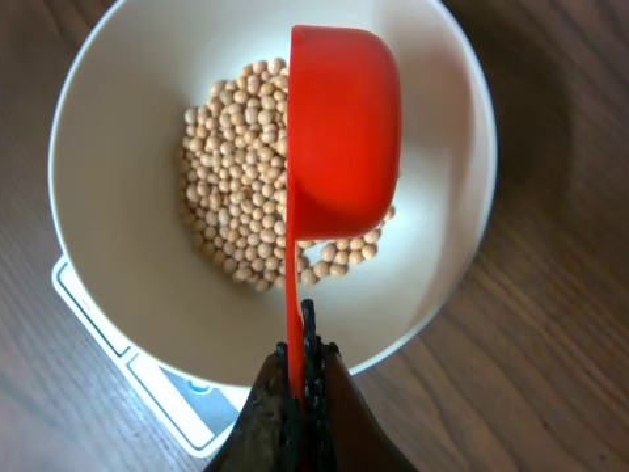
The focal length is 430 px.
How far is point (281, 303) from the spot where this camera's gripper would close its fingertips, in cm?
11.4

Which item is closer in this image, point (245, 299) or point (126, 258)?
point (126, 258)

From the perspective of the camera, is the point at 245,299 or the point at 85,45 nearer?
the point at 85,45

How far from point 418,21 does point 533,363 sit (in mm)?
187

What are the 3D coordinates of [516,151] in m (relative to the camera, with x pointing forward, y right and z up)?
(0.238, 0.111, 0.046)

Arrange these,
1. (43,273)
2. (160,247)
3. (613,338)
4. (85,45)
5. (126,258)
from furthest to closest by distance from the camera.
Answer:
(43,273) → (613,338) → (160,247) → (126,258) → (85,45)

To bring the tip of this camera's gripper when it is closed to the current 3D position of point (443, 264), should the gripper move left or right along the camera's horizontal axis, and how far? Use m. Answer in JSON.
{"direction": "right", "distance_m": 0.051}

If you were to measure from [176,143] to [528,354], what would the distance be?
21.9 centimetres

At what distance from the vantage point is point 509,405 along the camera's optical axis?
23.8cm

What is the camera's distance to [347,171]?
4.18 inches

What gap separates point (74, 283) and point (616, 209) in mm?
315

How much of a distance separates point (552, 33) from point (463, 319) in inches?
6.44

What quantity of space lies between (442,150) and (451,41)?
0.140 feet

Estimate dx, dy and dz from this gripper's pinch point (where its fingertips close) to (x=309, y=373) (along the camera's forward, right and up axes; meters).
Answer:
(-0.015, 0.005, 0.009)

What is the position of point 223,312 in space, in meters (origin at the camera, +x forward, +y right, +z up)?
(0.196, -0.043, -0.036)

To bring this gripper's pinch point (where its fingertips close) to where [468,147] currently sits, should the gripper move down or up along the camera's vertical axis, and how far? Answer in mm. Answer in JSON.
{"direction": "up", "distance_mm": 65}

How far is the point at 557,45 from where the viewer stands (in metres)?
0.236

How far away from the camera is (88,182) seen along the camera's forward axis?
176 millimetres

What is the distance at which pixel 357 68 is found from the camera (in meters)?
0.109

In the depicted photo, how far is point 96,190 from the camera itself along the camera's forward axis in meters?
0.179

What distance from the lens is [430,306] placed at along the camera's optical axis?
145mm

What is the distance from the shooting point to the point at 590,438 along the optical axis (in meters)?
0.232

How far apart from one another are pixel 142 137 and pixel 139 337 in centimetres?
9.6

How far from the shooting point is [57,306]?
0.277 meters

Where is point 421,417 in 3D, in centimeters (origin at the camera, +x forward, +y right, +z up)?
(24.4, 6.0, -10.3)

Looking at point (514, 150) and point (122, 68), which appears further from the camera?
point (514, 150)

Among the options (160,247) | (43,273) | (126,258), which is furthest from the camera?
(43,273)
